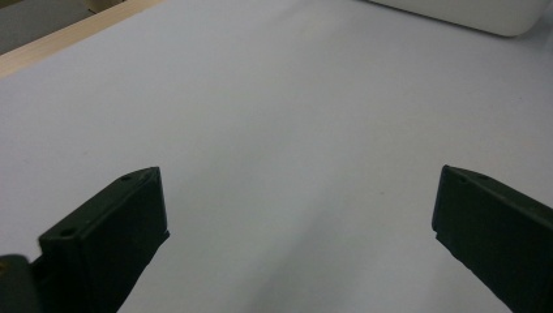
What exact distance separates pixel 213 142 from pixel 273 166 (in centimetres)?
5.3

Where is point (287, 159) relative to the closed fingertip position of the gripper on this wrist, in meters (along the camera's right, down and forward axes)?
(-0.001, -0.005, 0.099)

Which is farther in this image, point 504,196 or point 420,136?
point 420,136

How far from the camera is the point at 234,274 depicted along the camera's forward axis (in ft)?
0.535

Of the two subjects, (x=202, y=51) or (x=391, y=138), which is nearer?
(x=391, y=138)

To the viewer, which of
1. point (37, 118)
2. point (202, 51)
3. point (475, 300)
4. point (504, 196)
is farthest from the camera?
point (202, 51)

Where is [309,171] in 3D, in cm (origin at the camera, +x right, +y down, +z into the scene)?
(2.4, 1.1, 20.5)

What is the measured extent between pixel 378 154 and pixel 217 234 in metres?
0.129

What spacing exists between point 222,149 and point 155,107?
0.082 meters

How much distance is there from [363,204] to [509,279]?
11.9 cm

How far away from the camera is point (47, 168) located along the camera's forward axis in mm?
212

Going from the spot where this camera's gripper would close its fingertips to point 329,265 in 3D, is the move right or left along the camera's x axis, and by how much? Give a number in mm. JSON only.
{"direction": "right", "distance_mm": 21}

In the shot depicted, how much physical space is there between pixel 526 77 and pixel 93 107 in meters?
0.394

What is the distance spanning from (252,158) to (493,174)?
0.171 meters

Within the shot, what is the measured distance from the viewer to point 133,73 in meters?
0.283

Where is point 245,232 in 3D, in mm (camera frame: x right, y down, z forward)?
(-19, 48, 178)

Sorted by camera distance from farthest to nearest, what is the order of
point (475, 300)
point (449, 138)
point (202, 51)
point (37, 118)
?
1. point (202, 51)
2. point (37, 118)
3. point (449, 138)
4. point (475, 300)

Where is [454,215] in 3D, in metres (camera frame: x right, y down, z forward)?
(0.053, 0.018, 0.084)

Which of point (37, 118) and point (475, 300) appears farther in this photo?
point (37, 118)

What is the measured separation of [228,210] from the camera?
18.8 cm

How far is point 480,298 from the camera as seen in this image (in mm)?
151

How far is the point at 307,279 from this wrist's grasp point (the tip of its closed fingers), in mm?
78

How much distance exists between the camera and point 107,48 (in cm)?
31.1

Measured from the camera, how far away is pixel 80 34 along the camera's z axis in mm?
363

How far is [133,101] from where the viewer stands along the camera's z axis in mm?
257

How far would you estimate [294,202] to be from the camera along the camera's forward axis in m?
0.190

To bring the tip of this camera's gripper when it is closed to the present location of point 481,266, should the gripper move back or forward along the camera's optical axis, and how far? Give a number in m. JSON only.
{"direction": "back", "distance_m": 0.038}
